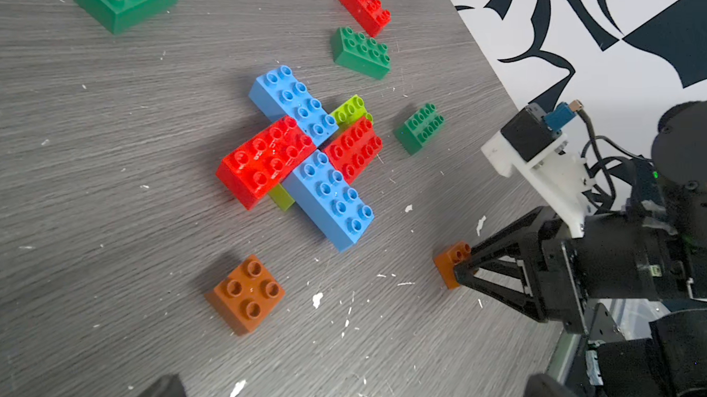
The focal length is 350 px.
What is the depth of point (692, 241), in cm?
19.1
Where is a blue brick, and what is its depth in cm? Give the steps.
Pixel: (330, 201)
Edge pixels: (299, 165), (360, 235)
Size in the image = sqrt((360 - 299)^2 + (235 - 165)^2) = 93 px
Physical size ≈ 6.1 cm
Distance = focal length * physical size / size in the image = 350 * 6.1 / 93 = 23.0 cm
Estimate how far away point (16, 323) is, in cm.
16.1
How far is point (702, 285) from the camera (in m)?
0.207
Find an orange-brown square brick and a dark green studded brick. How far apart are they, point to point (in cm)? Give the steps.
Orange-brown square brick: at (249, 293), depth ≈ 20.8 cm
Dark green studded brick: at (357, 53), depth ≈ 36.9 cm
Offset across the image ≈ 20.6 cm
Depth offset = 36.9 - 20.8 = 16.1 cm
Total distance = sqrt(offset across the image^2 + depth offset^2) = sqrt(20.6^2 + 16.1^2) = 26.1 cm
